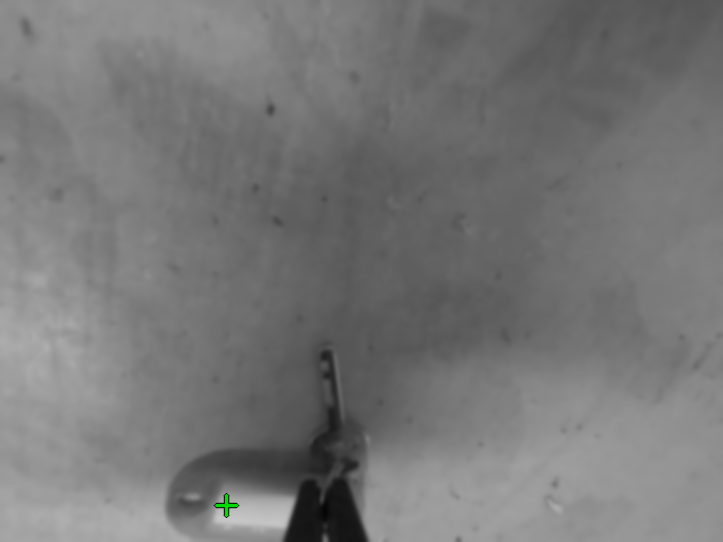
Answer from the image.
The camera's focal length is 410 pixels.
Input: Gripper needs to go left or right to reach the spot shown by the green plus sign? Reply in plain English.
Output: Left.
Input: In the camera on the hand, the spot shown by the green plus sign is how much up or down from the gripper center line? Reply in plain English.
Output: 0.5 cm down in the wrist view.
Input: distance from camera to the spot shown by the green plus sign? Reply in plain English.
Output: It's 9.9 cm away.
